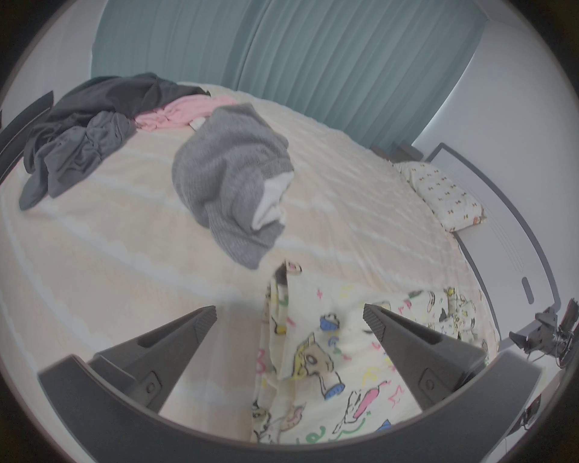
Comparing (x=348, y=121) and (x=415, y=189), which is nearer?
(x=415, y=189)

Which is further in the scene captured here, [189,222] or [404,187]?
[404,187]

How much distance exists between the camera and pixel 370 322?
0.084 meters

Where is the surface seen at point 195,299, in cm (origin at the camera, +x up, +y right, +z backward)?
(-5.5, -7.7, -11.0)

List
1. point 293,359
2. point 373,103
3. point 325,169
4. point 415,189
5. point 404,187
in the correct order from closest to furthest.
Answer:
point 293,359, point 325,169, point 404,187, point 415,189, point 373,103

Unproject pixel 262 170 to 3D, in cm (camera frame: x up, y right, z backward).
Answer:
(6.4, -2.8, -15.7)

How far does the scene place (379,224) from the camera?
30.1 cm

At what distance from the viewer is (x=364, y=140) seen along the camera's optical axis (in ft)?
4.234

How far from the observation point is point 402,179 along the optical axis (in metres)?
0.832

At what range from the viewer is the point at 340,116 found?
1126mm

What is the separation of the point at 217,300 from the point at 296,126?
675mm

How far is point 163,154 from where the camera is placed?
0.192m

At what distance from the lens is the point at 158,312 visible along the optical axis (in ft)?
0.295

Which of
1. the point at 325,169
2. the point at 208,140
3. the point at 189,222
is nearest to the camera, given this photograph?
the point at 208,140

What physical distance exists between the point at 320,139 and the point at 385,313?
0.650m

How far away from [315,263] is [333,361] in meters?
0.102

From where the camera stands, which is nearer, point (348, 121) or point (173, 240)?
point (173, 240)

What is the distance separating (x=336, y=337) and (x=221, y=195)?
0.497 ft

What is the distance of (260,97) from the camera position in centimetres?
98.9

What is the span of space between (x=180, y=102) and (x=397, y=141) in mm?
1836

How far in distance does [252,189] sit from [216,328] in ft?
0.382

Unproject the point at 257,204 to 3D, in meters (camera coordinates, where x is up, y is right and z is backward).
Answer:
(0.023, -0.027, -0.130)

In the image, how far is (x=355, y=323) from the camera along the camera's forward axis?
0.117m
